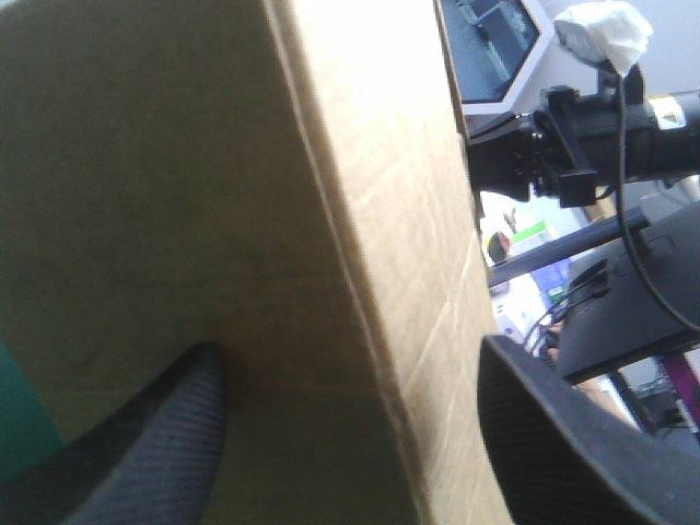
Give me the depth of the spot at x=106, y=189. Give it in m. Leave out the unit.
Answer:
0.111
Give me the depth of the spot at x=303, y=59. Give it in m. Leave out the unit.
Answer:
0.092
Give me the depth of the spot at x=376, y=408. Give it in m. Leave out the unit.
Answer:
0.112
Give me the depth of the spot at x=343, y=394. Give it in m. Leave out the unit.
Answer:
0.113
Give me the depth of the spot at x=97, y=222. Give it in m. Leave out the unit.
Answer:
0.115
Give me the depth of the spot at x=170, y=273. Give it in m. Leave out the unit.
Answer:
0.115
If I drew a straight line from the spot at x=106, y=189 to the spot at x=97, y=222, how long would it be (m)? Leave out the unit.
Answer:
0.009
